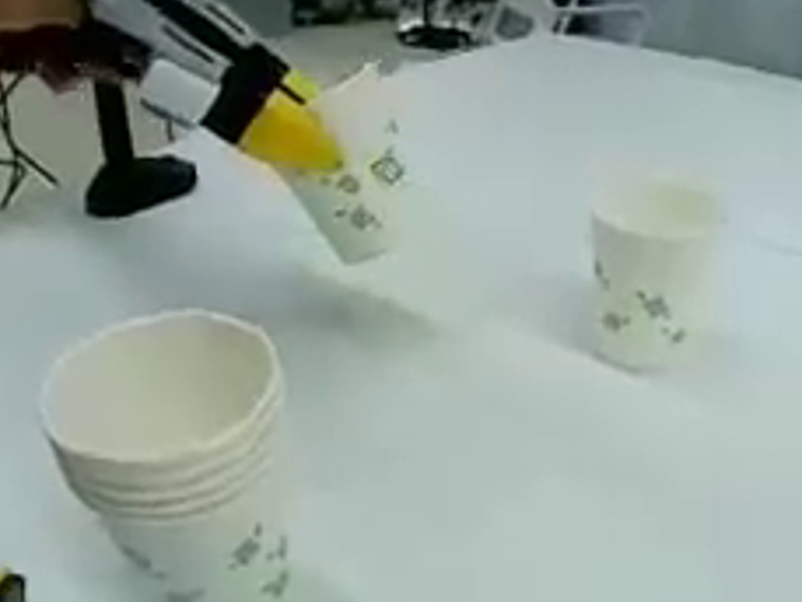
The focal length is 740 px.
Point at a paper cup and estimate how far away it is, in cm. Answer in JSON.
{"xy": [362, 208], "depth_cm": 35.3}
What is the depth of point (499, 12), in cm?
235.8
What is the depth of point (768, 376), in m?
0.373
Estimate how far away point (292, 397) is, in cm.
36.7
